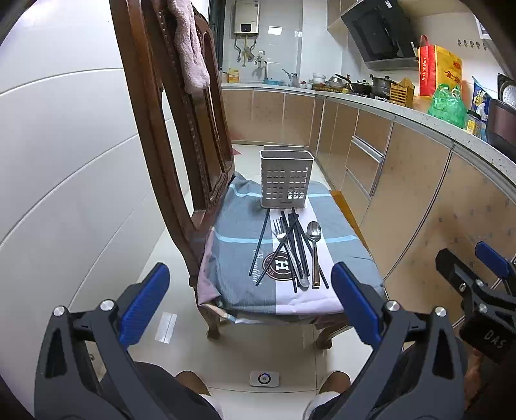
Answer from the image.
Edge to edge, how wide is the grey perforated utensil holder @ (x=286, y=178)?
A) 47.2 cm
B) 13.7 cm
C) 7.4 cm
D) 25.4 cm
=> B) 13.7 cm
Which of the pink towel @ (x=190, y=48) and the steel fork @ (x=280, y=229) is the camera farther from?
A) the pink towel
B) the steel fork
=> B) the steel fork
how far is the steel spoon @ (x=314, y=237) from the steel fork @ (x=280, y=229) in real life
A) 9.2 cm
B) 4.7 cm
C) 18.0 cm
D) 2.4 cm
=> A) 9.2 cm
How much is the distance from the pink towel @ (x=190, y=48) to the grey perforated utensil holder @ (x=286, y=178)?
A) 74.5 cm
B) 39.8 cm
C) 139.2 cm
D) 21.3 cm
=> B) 39.8 cm
